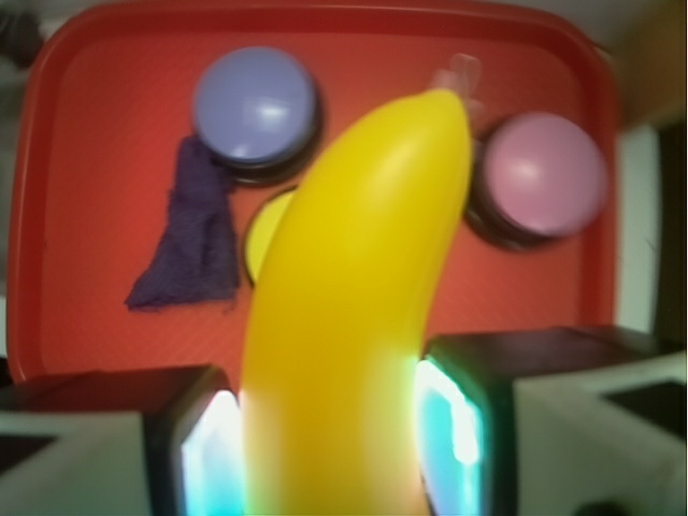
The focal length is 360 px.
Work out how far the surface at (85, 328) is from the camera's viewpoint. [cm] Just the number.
23.9
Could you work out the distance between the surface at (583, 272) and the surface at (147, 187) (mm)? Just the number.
299
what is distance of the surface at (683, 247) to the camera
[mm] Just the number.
227
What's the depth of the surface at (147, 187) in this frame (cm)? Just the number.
24.0
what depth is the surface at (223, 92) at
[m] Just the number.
0.201
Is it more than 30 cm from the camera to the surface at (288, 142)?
no
